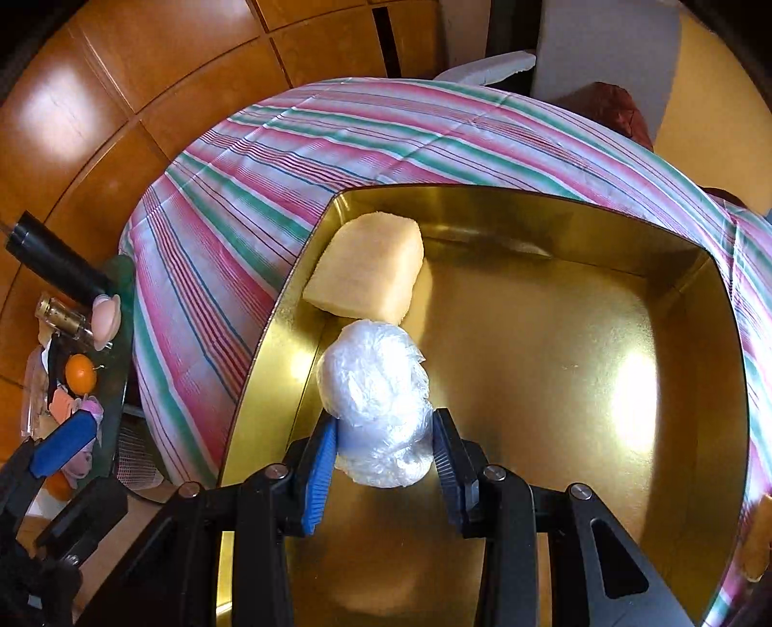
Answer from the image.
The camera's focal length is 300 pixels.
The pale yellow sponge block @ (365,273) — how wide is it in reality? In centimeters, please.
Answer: roughly 5.6 centimeters
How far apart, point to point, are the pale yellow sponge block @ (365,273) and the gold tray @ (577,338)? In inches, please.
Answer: roughly 5.3 inches
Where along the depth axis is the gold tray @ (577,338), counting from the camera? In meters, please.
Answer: roughly 0.156 meters
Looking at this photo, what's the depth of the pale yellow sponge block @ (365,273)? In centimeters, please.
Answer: roughly 15.3 centimeters
